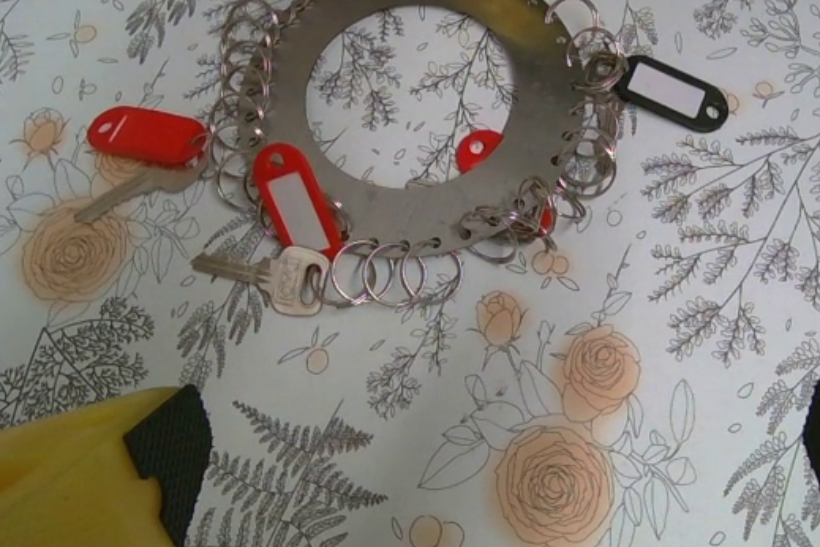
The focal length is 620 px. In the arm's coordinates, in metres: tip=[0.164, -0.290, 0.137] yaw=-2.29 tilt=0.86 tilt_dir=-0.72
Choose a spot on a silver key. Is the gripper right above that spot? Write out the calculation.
Silver key: at (275, 277)
Spot straight below the gripper: (507, 435)
Gap right in the picture ≈ -0.084 m
Gap up in the picture ≈ 0.054 m
Picture right, in the arm's axes = (cos(yaw), sin(yaw)) = (cos(-2.29), sin(-2.29)) = (-0.659, -0.752)
Picture up, in the arm's axes = (-sin(yaw), cos(yaw)) = (0.752, -0.659)
Move = gap right × picture right + gap up × picture up = -0.084 × (-0.659, -0.752) + 0.054 × (0.752, -0.659) = (0.096, 0.028) m
New position = tip + move = (0.164, -0.290) + (0.096, 0.028) = (0.260, -0.262) m
Distance to move = √(0.096² + 0.028²) = 0.100 m
Lined up (within 0.02 m)? 0.100 ≥ 0.02, so no
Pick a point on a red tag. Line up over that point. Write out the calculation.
Red tag: at (297, 203)
Spot straight below the gripper: (507, 435)
Gap right in the picture ≈ -0.075 m
Gap up in the picture ≈ 0.080 m
Picture right, in the arm's axes = (cos(yaw), sin(yaw)) = (cos(-2.29), sin(-2.29)) = (-0.659, -0.752)
Picture up, in the arm's axes = (-sin(yaw), cos(yaw)) = (0.752, -0.659)
Move = gap right × picture right + gap up × picture up = -0.075 × (-0.659, -0.752) + 0.080 × (0.752, -0.659) = (0.110, 0.004) m
New position = tip + move = (0.164, -0.290) + (0.110, 0.004) = (0.274, -0.286) m
Distance to move = √(0.110² + 0.004²) = 0.110 m
Lined up already (within 0.02 m)? 0.110 ≥ 0.02, so no
